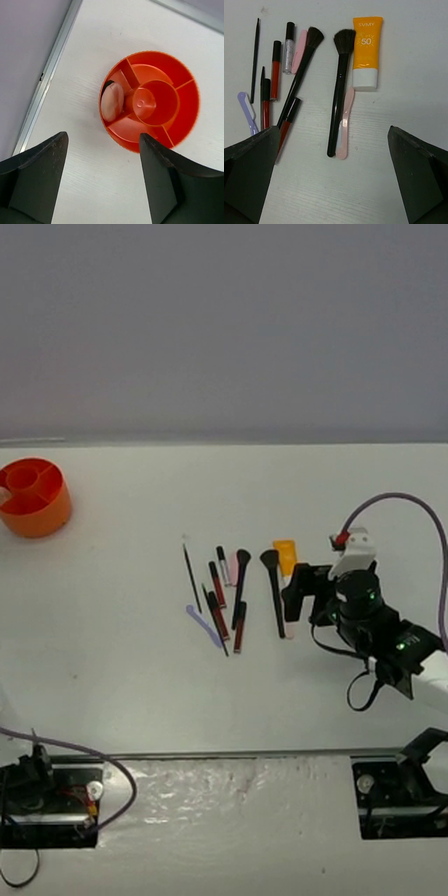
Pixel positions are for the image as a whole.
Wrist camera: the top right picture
I need to center on the pink stick at (x=344, y=128). Shift left or right? Answer in a sentence. To line up with the pink stick at (x=344, y=128), the gripper must shift right.
The thin black pencil at (x=254, y=58): how far in front of the fingers, along the direction the hand points? Roughly is fine. Answer in a sentence. In the gripper's forward direction, the gap from the tips to the thin black pencil at (x=254, y=58) measures 198 mm.
From the fingertips, how far forward (along the gripper axis) is the black brush at (x=301, y=73)? Roughly is fine. Answer in a sentence. Only counting the approach direction, the black brush at (x=301, y=73) is forward of the fingertip plane by 152 mm.
What is the remaining forward travel for the fingers to reach the lilac stick at (x=246, y=111)? Roughly is fine. Answer in a sentence. Along the tool axis, the lilac stick at (x=246, y=111) sits beyond the tool tip by 116 mm.
Is the orange-white tube at (x=366, y=53) still farther away than 60 mm along the line the tool tip is pointing? Write 1 for yes and 0 for no. 1
hmm, the black brush at (x=301, y=73)... left of my hand or right? Answer in a sentence. The lateral correction needed for the black brush at (x=301, y=73) is to the left.
